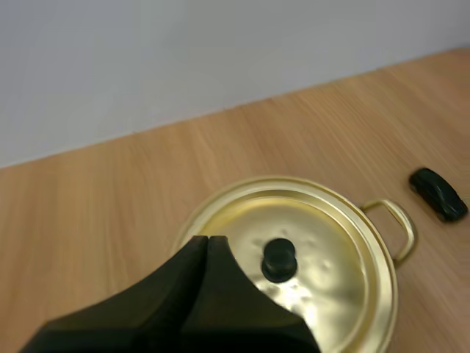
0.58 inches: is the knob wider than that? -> Yes
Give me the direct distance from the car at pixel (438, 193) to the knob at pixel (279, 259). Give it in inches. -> About 8.6 inches
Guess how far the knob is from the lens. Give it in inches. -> About 8.3 inches
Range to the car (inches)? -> About 12.2 inches
